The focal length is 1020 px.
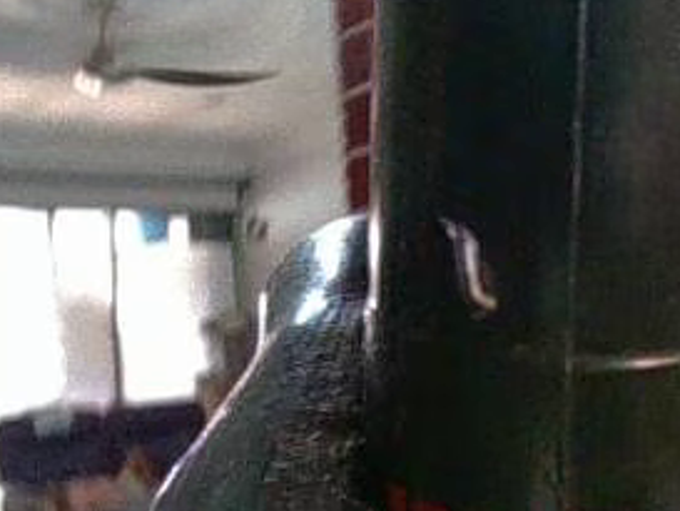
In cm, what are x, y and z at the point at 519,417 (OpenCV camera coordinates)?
(1.1, 1.0, 6.2)

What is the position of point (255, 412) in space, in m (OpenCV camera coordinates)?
(-0.005, 0.010, 0.066)

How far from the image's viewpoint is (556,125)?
0.180ft

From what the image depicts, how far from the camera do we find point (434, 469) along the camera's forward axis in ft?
0.206

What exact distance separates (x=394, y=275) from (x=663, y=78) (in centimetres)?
2.0

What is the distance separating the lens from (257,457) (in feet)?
0.203

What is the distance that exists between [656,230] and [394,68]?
0.018 meters

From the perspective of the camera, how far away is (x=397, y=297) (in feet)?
0.207

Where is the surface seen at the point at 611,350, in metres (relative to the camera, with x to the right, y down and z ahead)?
(0.016, 0.006, 0.059)

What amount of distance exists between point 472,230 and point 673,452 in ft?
0.058

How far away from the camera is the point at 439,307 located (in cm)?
6.2

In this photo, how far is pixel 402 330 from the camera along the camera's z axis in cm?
6.3

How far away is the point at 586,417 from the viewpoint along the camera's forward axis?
2.36 inches

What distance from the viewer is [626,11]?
0.055m

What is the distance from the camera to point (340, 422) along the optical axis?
0.209 ft
